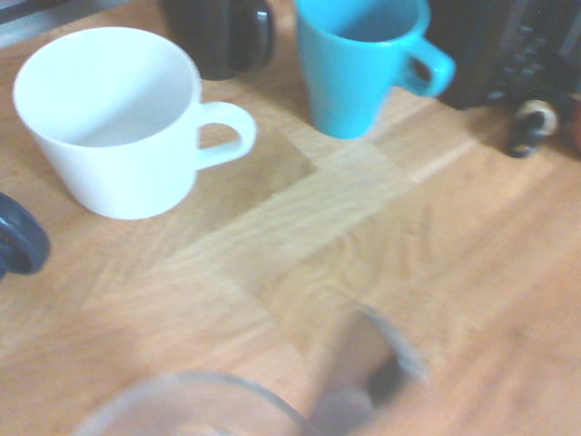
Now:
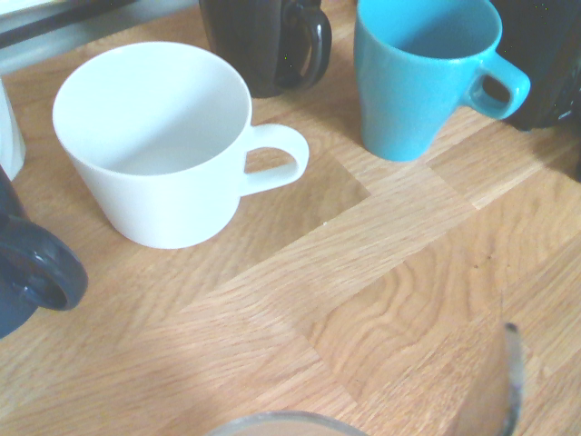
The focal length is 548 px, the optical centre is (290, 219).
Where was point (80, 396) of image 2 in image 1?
[46, 353]
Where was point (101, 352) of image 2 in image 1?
[65, 314]
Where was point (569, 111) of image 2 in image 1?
[499, 91]
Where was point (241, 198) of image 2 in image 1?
[197, 172]
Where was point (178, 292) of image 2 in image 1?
[138, 260]
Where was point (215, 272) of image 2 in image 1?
[173, 240]
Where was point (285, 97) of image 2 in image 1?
[240, 80]
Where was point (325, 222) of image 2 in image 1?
[276, 195]
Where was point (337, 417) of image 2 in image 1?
[283, 366]
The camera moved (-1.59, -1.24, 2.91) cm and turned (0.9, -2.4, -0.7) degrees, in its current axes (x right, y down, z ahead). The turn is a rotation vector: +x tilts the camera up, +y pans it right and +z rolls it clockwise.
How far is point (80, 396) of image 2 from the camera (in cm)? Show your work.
Same point in image 1: (46, 353)
Lens distortion: small
Without the rotation = (46, 353) rotated by (-0.9, 2.4, 0.7) degrees = (70, 357)
Disparity in y = 357 − 396 = -39 px
Pixels from centre = 357 − 219 = 138 px
Depth = (focal length × move down − pixels from centre × move ahead) ÷ disparity = (548 × (-1.24) − 138 × 2.91) ÷ (-39) = (-679.52 − 401.58) ÷ (-39) = -1081.1 ÷ (-39) = 27.7 cm
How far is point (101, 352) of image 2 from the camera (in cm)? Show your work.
Same point in image 1: (65, 314)
Lens distortion: small
Without the rotation = (65, 314) rotated by (-0.9, 2.4, 0.7) degrees = (90, 319)
Disparity in y = 319 − 352 = -33 px
Pixels from centre = 319 − 219 = 100 px
Depth = (focal length × move down − pixels from centre × move ahead) ÷ disparity = (548 × (-1.24) − 100 × 2.91) ÷ (-33) = (-679.52 − 291) ÷ (-33) = -970.52 ÷ (-33) = 29.4 cm
